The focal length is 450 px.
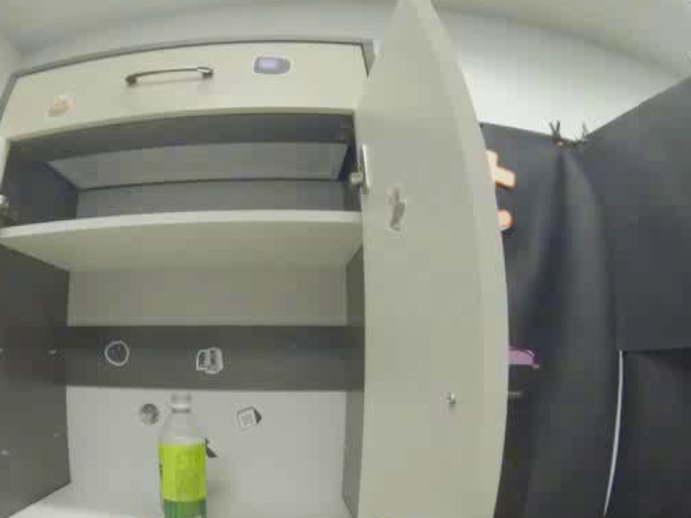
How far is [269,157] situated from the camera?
667mm

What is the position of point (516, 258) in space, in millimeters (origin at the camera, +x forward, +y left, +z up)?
(1019, -414, 21)

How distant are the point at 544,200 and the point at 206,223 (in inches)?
35.74

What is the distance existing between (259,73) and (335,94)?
10.2 centimetres

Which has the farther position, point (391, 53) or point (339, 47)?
point (339, 47)

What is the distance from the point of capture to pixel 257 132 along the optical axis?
1.897 ft

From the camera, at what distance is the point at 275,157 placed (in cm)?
66.9

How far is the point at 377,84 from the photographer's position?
42.5 centimetres

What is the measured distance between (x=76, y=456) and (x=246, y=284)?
45.1 centimetres

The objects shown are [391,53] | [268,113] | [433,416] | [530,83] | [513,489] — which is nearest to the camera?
[433,416]

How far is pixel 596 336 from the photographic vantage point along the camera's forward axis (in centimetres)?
95.6

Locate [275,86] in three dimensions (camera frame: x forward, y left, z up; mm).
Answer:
(525, 76, 257)

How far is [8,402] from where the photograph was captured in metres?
0.43

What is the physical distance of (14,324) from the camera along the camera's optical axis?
472mm

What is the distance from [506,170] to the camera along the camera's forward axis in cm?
109.8

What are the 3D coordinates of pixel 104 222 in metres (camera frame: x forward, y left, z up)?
(0.464, 0.276, 0.062)

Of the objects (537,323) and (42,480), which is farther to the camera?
(537,323)

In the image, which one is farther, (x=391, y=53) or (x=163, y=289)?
(x=163, y=289)

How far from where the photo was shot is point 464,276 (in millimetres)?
232

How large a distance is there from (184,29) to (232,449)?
0.85 meters

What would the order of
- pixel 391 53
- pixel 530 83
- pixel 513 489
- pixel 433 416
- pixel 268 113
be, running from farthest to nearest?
pixel 530 83 > pixel 513 489 > pixel 268 113 > pixel 391 53 > pixel 433 416

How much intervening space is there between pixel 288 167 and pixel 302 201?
76mm

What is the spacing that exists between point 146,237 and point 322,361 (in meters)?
0.34
